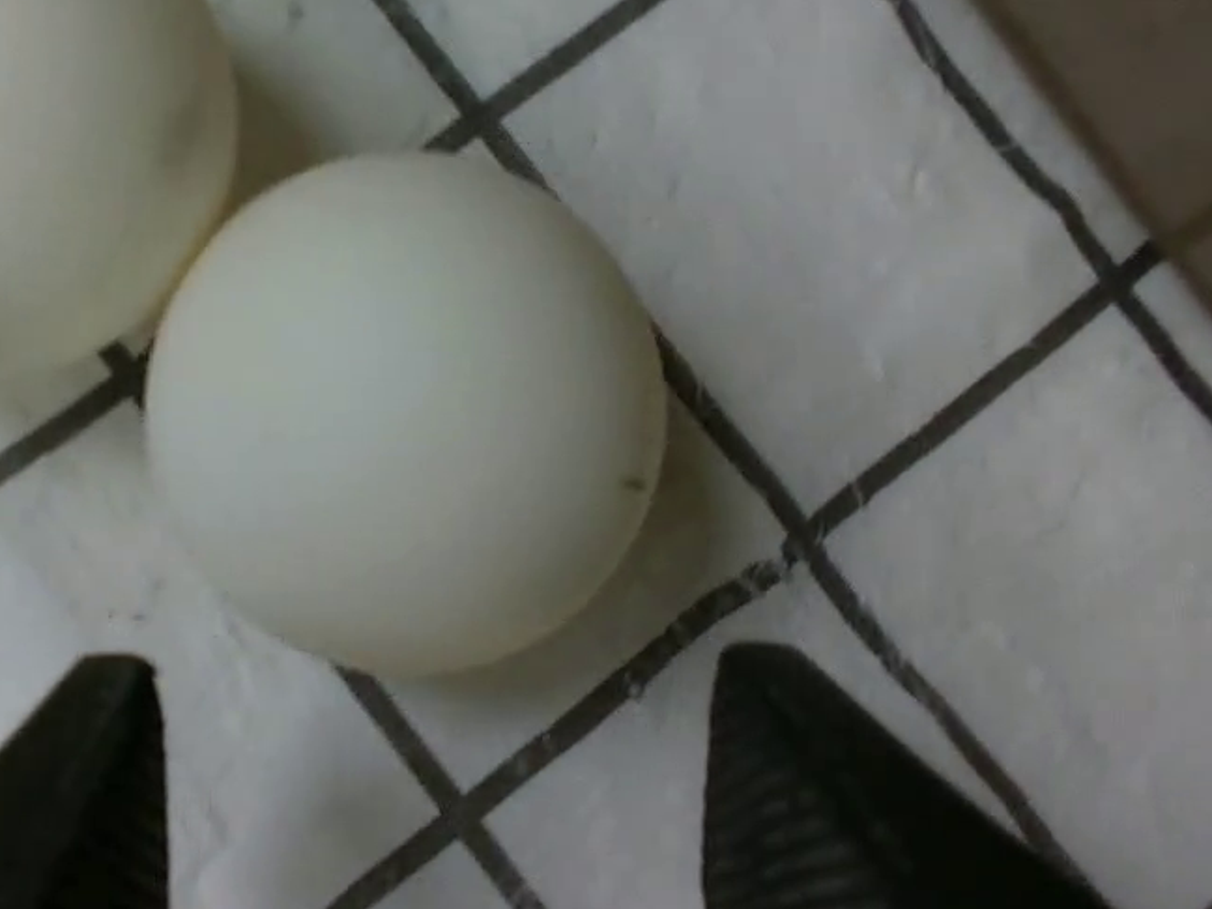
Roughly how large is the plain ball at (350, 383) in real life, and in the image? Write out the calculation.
Real span ≈ 3.8 cm
Edge pixels: (176, 293), (636, 532)
Span in pixels = √((636 - 176)² + (532 - 293)²) = 518 px
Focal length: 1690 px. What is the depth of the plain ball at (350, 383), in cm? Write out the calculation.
Distance from the camera = focal length × real span / span in pixels = 1690 × 3.8 / 518 = 12.4 cm
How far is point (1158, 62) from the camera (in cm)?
13.2
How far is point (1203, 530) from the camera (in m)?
0.159
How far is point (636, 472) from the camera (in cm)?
12.6
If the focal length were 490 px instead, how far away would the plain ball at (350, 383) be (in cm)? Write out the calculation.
Distance from the camera = focal length × real span / span in pixels = 490 × 3.8 / 518 = 3.6 cm
